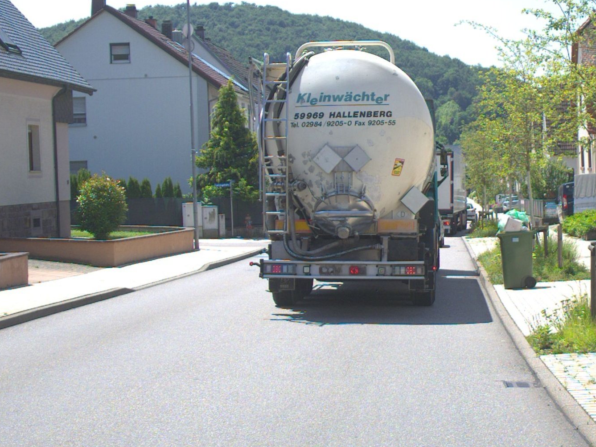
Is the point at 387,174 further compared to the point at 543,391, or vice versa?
the point at 387,174

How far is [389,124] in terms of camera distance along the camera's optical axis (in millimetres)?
20865

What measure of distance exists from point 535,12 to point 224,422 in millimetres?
6627

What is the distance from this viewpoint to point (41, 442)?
33.5ft

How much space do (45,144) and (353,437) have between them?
34.7 metres

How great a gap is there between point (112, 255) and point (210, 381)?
23.1 metres

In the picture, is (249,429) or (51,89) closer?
(249,429)

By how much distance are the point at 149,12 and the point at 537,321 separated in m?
61.0

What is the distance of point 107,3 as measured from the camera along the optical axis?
71.7 meters

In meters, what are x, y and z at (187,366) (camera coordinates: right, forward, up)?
(-1.10, 15.19, -1.41)

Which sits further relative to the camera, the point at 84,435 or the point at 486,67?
the point at 486,67

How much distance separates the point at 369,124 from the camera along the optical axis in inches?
821

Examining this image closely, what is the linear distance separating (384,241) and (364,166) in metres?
1.30

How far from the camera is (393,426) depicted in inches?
425

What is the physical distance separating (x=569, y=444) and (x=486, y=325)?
10141 mm

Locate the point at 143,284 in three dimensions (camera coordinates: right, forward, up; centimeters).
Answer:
(-301, 2977, -118)

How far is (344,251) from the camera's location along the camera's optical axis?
70.0 feet

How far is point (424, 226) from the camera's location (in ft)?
70.2

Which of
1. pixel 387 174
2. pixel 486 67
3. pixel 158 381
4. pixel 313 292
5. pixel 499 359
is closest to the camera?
pixel 158 381

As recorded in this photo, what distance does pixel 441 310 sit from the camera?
902 inches

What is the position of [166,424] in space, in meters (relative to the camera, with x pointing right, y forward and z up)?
(-0.95, 11.10, -1.45)

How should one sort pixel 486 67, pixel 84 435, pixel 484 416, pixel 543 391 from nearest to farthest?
pixel 84 435
pixel 484 416
pixel 543 391
pixel 486 67

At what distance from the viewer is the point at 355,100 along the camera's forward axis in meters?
20.9
